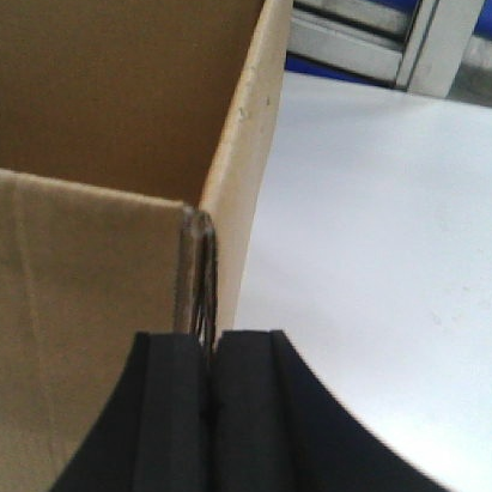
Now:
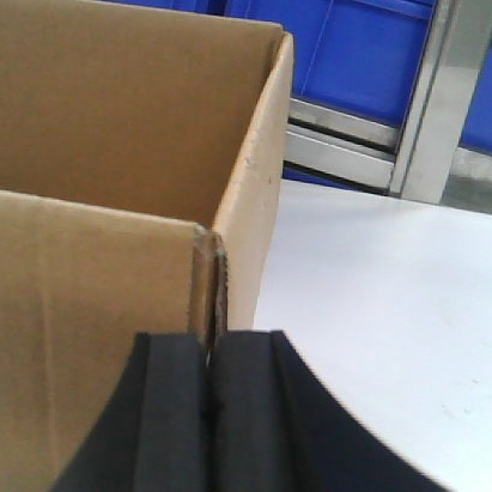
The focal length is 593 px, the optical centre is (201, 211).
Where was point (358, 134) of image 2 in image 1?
[367, 20]
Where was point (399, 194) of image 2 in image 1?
[405, 87]
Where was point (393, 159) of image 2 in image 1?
[402, 49]
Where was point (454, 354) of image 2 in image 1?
[447, 261]
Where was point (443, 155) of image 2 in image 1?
[455, 44]
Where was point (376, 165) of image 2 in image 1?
[384, 56]
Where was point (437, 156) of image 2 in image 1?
[449, 45]
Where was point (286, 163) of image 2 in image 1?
[289, 56]
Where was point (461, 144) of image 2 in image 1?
[476, 32]
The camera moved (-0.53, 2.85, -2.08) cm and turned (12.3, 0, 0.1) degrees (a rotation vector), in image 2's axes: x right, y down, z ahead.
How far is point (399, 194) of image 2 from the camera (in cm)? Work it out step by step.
Match in image 1: (405, 87)
Lens distortion: small
Corrected for the turn = (405, 87) rotated by (-12.3, 0, -0.1) degrees = (401, 216)
Shift in y = 216 - 194 = 22 px
Pixels from centre = 216 - 211 = 5 px
Depth = (focal length × move down - pixels from centre × move ahead) / shift = (593 × 2.85 - 5 × (-2.08)) / 22 = (1690.05 - (-10.4)) / 22 = 1700.45 / 22 = 77.3 cm
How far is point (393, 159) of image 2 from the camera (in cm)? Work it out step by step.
Match in image 1: (402, 49)
Lens distortion: small
Corrected for the turn = (402, 49) rotated by (-12.3, 0, -0.1) degrees = (395, 180)
Shift in y = 180 - 159 = 21 px
Pixels from centre = 180 - 211 = -31 px
Depth = (focal length × move down - pixels from centre × move ahead) / shift = (593 × 2.85 - (-31) × (-2.08)) / 21 = (1690.05 - 64.48) / 21 = 1625.57 / 21 = 77.4 cm
